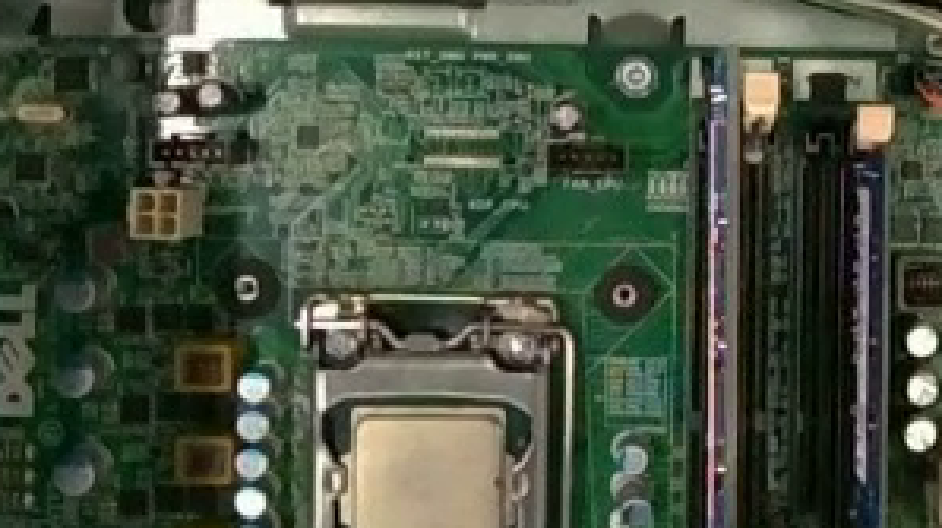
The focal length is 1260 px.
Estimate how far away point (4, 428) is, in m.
0.249
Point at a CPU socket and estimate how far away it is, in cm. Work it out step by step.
Location: (440, 447)
Endpoints: (314, 478), (564, 478)
Size in the image = 564 − 314 = 250 px
True size ≈ 4.9 cm
Distance = focal length × true size / size in the image = 1260 × 4.9 / 250 = 24.7 cm
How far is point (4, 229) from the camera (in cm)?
25.1
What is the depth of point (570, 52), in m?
0.252
